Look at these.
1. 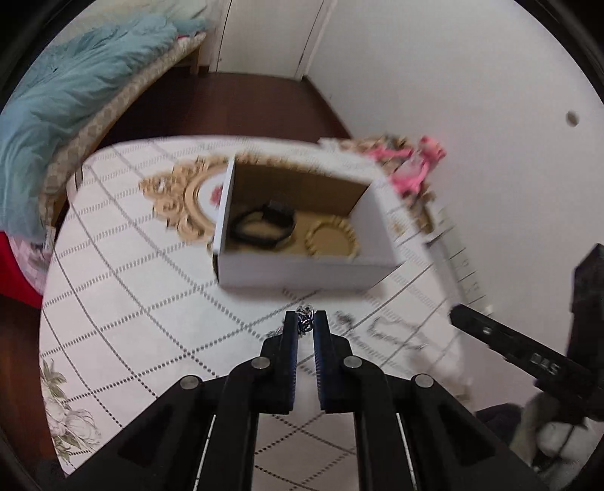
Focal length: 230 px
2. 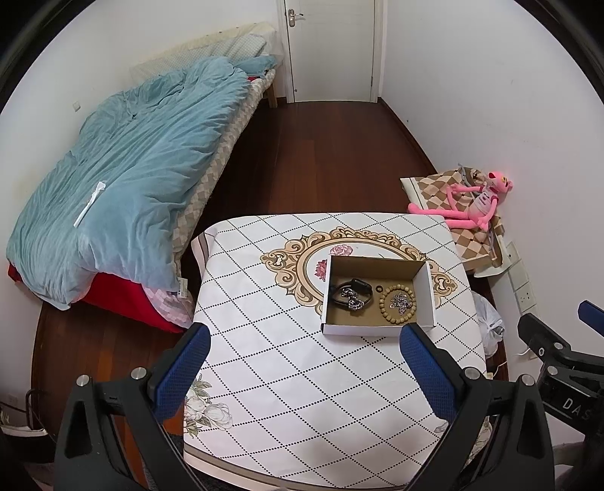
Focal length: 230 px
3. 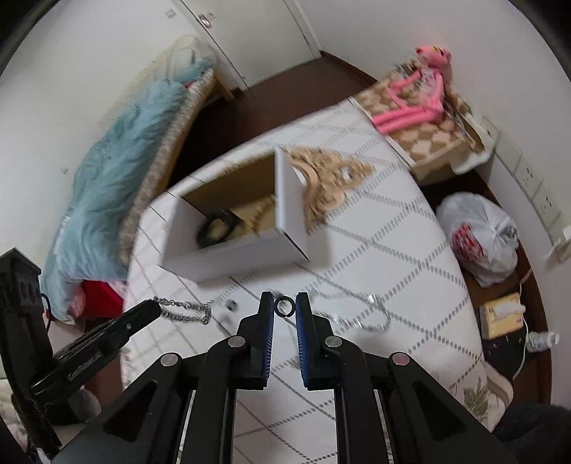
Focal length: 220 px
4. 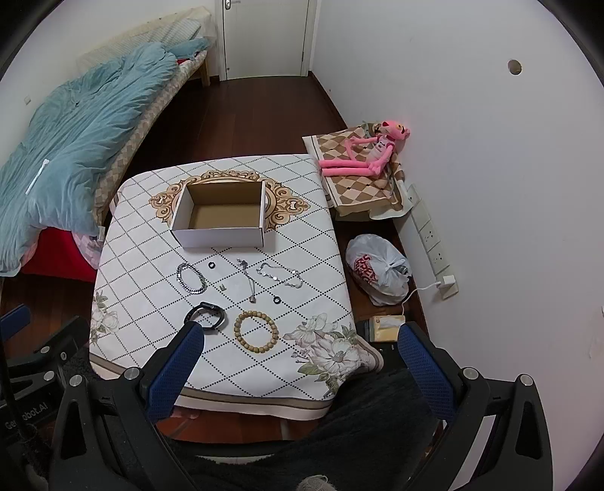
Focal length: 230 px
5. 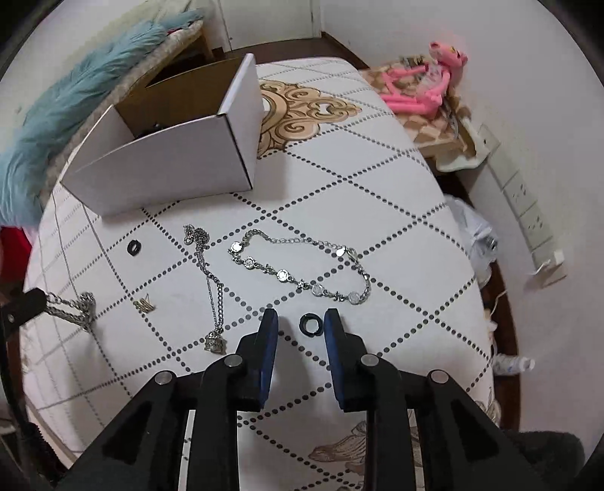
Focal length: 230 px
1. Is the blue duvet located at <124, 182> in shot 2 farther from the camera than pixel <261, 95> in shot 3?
No
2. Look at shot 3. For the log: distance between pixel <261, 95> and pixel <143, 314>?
2011 mm
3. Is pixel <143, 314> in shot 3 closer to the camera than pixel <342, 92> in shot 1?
Yes
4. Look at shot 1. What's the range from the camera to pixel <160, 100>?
1113 mm
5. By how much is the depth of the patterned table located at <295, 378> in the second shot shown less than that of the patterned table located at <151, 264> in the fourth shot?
84 mm
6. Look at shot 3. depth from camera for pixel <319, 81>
1363 mm
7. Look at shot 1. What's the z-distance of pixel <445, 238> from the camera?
738 mm
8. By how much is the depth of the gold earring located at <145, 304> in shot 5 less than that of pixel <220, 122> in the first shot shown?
970 mm
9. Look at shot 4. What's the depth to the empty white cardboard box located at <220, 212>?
504 mm
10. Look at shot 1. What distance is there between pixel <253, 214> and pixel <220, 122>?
1167 mm
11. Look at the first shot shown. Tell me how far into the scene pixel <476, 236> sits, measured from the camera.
611 mm
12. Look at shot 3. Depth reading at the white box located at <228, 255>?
230 mm
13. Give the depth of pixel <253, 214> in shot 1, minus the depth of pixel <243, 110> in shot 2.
-698 mm
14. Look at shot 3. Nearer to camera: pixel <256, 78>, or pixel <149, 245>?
Pixel <149, 245>
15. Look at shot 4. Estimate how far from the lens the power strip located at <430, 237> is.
739 mm
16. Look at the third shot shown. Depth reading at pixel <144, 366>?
283 mm
